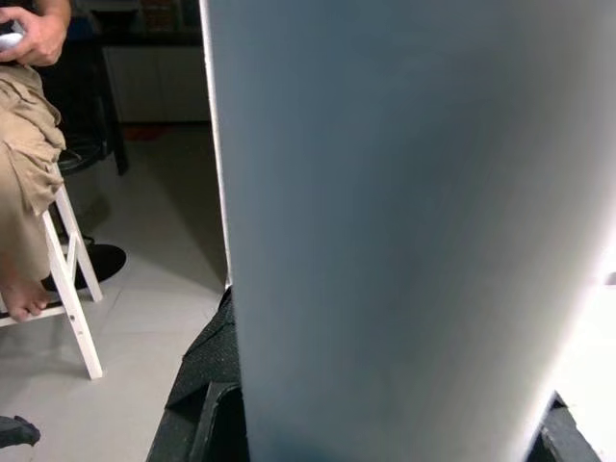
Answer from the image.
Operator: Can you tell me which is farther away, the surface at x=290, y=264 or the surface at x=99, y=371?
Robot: The surface at x=99, y=371.
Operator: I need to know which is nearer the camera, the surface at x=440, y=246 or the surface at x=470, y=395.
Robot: The surface at x=440, y=246.
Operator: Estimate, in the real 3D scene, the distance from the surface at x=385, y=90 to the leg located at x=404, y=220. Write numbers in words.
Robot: Two centimetres.
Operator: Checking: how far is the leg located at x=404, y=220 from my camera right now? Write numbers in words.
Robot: Six centimetres.
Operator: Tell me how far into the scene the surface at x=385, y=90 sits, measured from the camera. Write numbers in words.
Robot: Five centimetres.
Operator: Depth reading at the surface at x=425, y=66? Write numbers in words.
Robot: Five centimetres.
